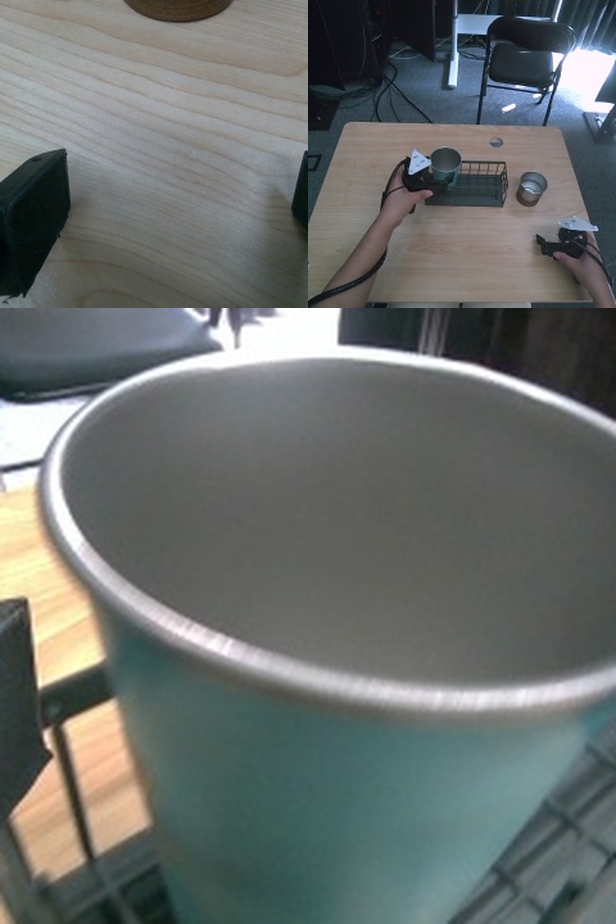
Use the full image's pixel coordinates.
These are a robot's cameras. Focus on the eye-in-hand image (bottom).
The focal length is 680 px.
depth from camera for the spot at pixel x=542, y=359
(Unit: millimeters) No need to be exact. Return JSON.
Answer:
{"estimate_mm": 1398}
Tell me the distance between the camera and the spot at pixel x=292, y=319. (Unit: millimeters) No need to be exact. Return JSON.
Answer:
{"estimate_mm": 2272}
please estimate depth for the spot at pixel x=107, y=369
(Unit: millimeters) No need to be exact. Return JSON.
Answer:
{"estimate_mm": 967}
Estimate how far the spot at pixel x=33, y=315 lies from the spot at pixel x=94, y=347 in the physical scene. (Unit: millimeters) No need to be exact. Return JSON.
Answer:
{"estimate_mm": 175}
